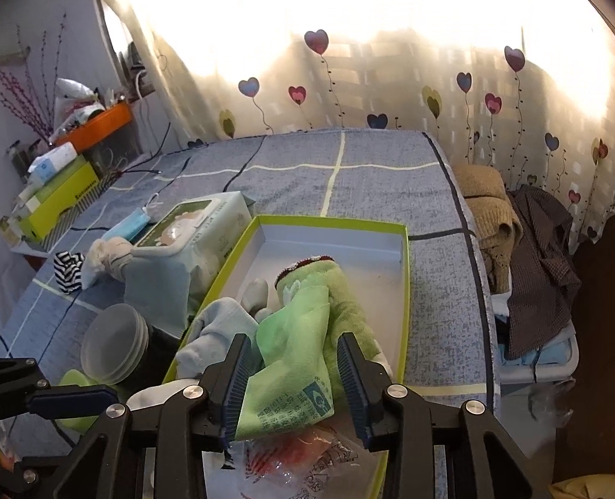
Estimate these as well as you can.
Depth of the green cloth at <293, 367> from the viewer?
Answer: It's roughly 13.3 centimetres from the lens.
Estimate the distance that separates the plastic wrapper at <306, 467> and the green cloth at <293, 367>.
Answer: Estimated: 5.9 centimetres.
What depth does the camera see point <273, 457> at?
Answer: That's 11.0 centimetres.
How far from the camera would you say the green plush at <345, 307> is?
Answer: It's about 17.2 centimetres away.
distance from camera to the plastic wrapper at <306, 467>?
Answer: Roughly 10.8 centimetres from the viewpoint.
